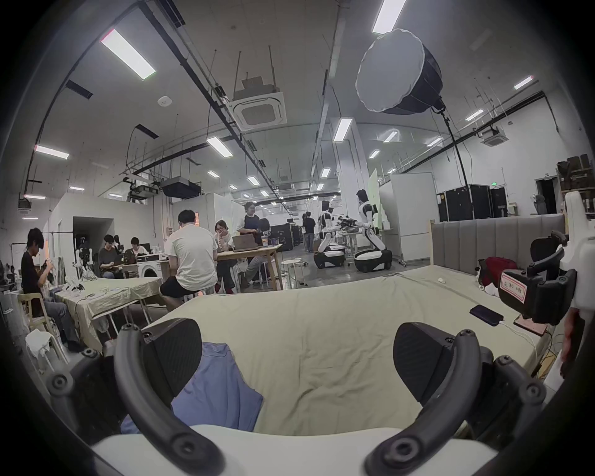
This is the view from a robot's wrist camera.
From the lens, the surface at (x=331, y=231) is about 3.91 m away.
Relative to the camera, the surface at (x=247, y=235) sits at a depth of 2.39 m.
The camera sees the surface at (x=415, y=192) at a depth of 2.88 m.
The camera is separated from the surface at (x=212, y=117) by 3.97 m.
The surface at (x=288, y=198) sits 8.34 m from the camera.
